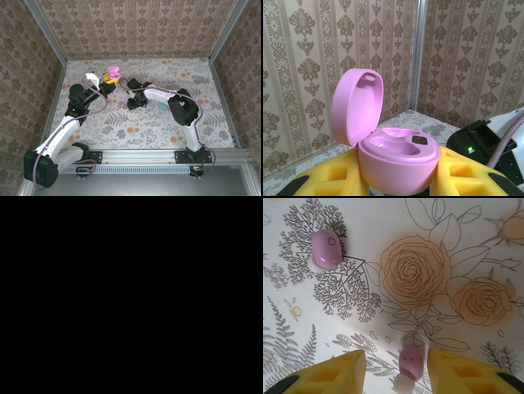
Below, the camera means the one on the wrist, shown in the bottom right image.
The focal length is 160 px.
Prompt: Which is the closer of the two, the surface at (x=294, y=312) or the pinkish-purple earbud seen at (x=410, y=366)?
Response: The pinkish-purple earbud seen at (x=410, y=366) is the nearer one.

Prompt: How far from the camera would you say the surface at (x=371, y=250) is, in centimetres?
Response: 9.3 cm from the camera.

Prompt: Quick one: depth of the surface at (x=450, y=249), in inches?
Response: That's 3.2 in.

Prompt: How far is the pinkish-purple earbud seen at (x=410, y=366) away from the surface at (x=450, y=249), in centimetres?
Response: The distance is about 6.9 cm.

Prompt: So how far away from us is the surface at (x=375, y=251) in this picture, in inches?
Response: Around 3.6 in.

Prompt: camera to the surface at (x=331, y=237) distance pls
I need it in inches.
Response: Roughly 3.4 in from the viewpoint.

